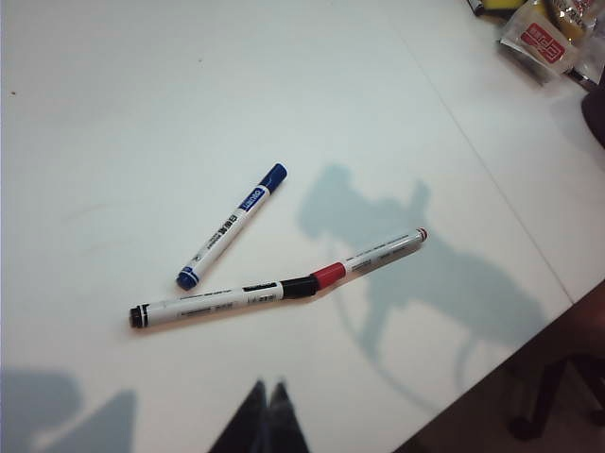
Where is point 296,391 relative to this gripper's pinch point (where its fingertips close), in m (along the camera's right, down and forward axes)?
(-0.002, 0.087, 0.234)

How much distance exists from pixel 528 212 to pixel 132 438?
0.503 metres

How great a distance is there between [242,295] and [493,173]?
386 millimetres

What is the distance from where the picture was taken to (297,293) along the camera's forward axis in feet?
1.153

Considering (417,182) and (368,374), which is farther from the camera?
(417,182)

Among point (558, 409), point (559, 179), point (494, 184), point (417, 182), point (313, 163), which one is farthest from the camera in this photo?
point (558, 409)

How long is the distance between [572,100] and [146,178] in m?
0.723

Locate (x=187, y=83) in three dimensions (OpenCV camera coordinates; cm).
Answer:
(-11.7, -13.8, 41.0)

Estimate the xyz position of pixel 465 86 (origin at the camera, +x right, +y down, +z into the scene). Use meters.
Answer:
(0.221, -0.202, 0.615)

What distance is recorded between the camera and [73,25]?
383 mm

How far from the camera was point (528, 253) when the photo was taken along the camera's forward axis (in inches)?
20.27

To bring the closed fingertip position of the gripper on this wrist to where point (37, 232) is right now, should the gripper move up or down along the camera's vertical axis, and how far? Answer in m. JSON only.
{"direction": "up", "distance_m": 0.034}

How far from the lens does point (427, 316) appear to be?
0.411 m

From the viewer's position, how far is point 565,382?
1.550m

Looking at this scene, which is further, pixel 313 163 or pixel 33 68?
pixel 313 163

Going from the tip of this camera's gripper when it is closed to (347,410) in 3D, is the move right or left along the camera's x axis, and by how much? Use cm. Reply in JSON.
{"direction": "right", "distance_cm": 3.8}

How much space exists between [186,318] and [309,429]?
0.124m

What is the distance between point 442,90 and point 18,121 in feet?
1.611

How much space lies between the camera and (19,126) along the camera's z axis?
0.326 meters

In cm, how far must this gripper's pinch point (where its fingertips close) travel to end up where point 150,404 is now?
22.8

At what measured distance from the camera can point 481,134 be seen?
0.581 metres

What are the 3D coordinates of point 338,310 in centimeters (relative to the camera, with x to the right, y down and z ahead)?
(2.5, 7.3, 37.4)

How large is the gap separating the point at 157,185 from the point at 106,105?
84 mm

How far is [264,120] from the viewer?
0.431 m

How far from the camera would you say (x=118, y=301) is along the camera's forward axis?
304 millimetres

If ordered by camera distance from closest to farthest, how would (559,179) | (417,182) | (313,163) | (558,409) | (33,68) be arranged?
(33,68)
(313,163)
(417,182)
(559,179)
(558,409)

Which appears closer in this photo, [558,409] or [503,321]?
[503,321]
